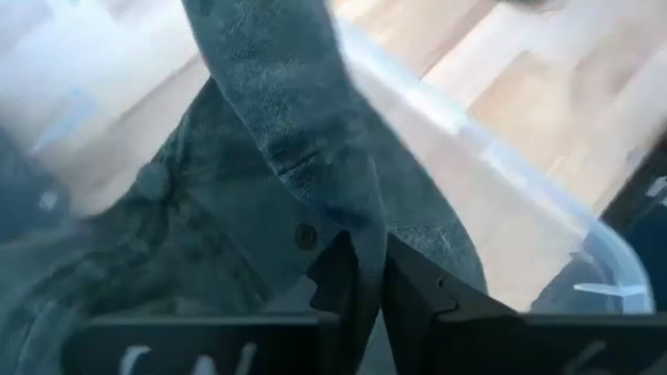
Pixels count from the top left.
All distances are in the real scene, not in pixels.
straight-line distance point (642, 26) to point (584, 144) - 0.145 meters
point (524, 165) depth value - 0.293 meters
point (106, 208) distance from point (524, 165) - 0.334 meters
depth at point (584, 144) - 0.305 meters
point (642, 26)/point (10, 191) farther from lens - point (642, 26)
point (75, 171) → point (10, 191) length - 0.042 meters
